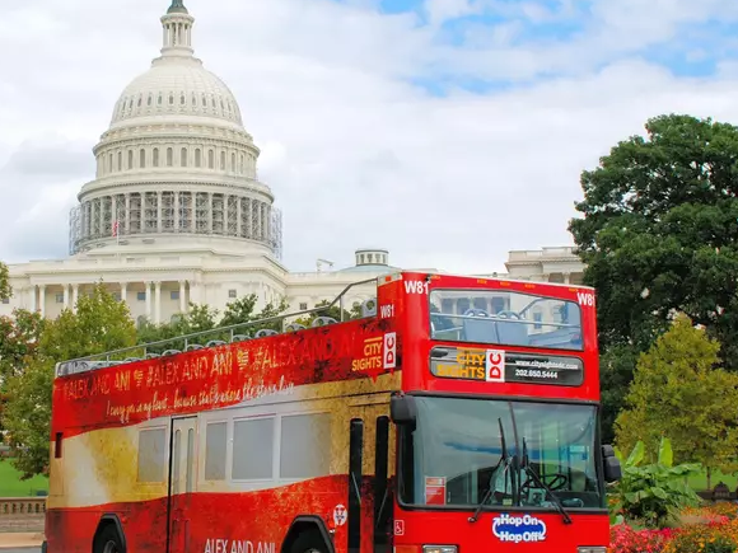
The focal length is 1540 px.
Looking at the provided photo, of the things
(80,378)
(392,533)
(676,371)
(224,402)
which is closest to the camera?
(392,533)

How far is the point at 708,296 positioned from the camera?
184 feet

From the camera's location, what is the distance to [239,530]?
64.8 feet

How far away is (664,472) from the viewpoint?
33588 millimetres

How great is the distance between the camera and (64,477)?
25.4 metres

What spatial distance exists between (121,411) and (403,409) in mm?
8197

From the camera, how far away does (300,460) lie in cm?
1869

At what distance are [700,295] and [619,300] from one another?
10.3 ft

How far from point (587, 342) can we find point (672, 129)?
42.9 metres

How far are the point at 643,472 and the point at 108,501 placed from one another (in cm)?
1371

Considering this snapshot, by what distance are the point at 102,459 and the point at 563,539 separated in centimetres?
906

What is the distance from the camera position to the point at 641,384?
51.2 metres

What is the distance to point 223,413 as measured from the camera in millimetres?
20476

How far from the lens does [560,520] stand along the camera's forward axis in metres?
17.3

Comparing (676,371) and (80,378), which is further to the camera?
(676,371)

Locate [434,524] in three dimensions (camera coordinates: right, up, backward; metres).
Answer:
(0.70, -2.65, -16.61)

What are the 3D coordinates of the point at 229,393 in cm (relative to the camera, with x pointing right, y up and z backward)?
(-184, -155, -2035)

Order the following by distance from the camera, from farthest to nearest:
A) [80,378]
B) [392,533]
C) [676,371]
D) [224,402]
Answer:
1. [676,371]
2. [80,378]
3. [224,402]
4. [392,533]

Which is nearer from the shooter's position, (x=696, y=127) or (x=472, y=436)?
(x=472, y=436)

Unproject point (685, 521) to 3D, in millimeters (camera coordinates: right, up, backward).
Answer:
(6824, -5312, -34012)

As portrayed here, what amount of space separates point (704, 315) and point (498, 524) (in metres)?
41.9

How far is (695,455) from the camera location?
51518 millimetres

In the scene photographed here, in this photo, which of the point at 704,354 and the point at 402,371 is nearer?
the point at 402,371
